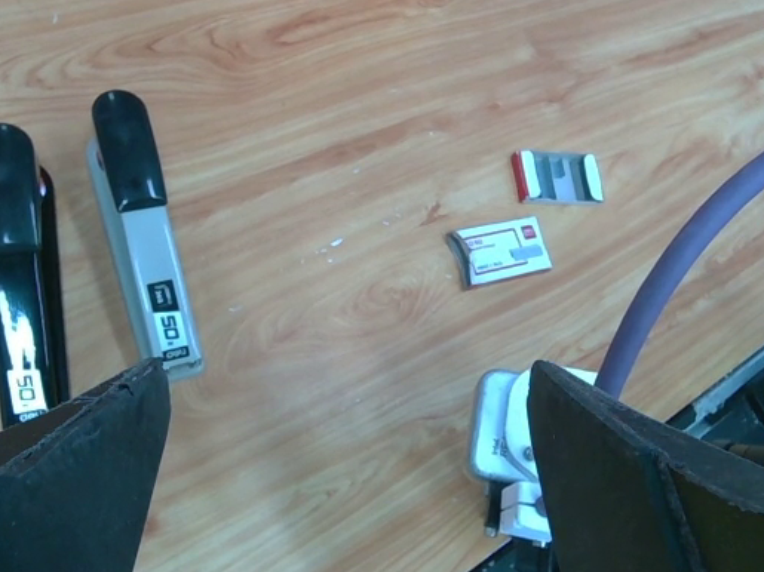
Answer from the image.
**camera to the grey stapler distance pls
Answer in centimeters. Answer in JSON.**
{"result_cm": 32.0}

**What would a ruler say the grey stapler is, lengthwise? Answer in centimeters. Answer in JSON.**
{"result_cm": 14.7}

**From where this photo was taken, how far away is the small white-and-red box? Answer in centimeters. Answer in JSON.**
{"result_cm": 43.2}

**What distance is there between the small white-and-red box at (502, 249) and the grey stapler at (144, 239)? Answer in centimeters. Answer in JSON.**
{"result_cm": 23.3}

